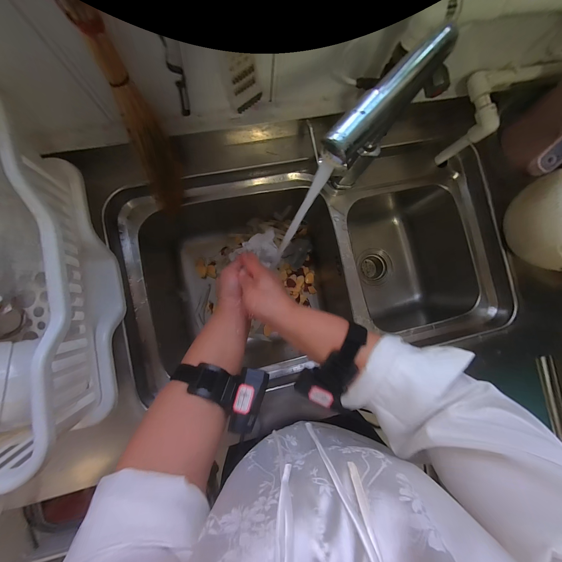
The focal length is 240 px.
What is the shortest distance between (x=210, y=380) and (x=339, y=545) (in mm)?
178

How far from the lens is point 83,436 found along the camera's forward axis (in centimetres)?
47.8

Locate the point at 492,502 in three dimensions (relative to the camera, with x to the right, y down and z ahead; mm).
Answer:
(151, 158, 169)

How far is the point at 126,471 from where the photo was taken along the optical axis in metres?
0.212

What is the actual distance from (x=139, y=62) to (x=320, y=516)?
0.516 meters

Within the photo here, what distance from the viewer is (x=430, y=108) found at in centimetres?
49.7

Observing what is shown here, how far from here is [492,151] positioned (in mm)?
482

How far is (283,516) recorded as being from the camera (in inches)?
6.62

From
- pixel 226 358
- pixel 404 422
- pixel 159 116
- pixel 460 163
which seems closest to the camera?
pixel 404 422

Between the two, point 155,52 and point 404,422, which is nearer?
point 404,422

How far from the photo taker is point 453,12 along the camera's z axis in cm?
25.8

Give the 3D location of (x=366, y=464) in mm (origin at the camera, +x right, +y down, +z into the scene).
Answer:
(73, 156, 203)

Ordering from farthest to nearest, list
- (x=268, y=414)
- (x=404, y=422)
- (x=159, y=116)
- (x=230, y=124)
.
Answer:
(x=268, y=414)
(x=230, y=124)
(x=159, y=116)
(x=404, y=422)

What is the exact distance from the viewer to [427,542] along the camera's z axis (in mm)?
144

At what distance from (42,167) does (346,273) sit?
523 mm

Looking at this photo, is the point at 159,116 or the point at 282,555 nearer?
the point at 282,555

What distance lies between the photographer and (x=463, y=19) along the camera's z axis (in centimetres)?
26.4

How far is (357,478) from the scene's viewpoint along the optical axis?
0.633ft

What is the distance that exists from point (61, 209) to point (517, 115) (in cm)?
82.1

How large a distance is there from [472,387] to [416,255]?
52.8cm

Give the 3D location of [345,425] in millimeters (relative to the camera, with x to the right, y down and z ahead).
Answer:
(121, 271, 446)

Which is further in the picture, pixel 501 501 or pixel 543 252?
pixel 543 252

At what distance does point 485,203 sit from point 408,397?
1.597 ft
